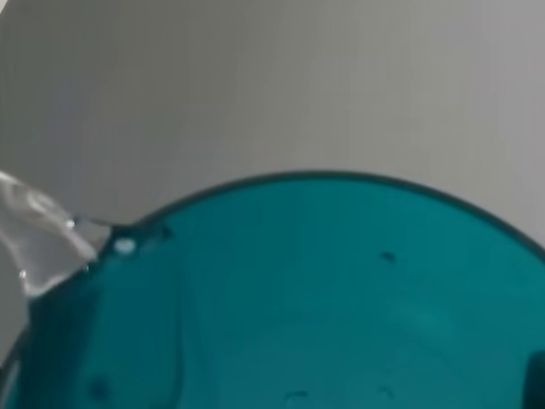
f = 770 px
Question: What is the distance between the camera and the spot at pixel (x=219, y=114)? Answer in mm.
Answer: 380

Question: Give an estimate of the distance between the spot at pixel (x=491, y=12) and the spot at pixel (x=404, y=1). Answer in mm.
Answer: 43

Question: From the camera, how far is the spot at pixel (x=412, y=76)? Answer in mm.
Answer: 374

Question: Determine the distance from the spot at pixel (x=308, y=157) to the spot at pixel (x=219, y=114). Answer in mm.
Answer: 49

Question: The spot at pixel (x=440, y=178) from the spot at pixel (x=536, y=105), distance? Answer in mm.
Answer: 60

